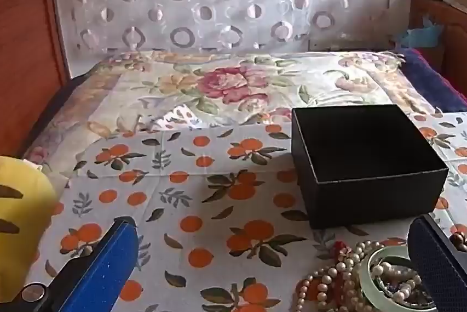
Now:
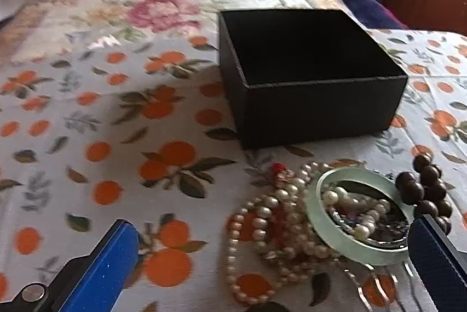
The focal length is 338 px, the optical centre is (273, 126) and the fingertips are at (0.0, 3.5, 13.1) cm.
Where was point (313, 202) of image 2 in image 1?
[364, 272]
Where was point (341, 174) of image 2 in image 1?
[389, 251]
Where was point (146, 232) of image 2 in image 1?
[232, 291]
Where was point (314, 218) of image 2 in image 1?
[364, 285]
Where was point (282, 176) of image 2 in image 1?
[342, 252]
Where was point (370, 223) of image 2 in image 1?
[407, 289]
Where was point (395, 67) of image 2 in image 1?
[438, 160]
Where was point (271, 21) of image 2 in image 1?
[337, 118]
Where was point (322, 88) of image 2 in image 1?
[377, 182]
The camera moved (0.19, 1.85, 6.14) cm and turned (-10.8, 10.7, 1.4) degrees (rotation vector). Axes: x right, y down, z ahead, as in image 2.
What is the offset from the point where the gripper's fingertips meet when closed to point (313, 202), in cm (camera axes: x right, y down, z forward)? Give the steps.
Match in image 1: (364, 272)
Lens distortion: too large to triangulate
Depth ~ 17.7 cm
Right of the camera = (x - centre x) * depth / focal length = (313 - 273) * 17.7 / 338 = 2.1 cm
Down from the camera = (y - centre y) * depth / focal length = (202 - 126) * 17.7 / 338 = 4.0 cm
From the fingertips = (right, down, depth) - fingertips = (2.1, 4.0, 17.7) - (0.0, 3.5, 13.1) = (2.1, 0.5, 4.6) cm
Between the fingers? no
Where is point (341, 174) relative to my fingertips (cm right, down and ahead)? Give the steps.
Match in image 1: (389, 251)
Lens distortion: too large to triangulate
Depth ~ 20.1 cm
Right of the camera = (x - centre x) * depth / focal length = (341 - 273) * 20.1 / 338 = 4.0 cm
Down from the camera = (y - centre y) * depth / focal length = (174 - 126) * 20.1 / 338 = 2.9 cm
From the fingertips = (right, down, depth) - fingertips = (4.0, 2.9, 20.1) - (0.0, 3.5, 13.1) = (4.0, -0.6, 7.0) cm
Between the fingers? no
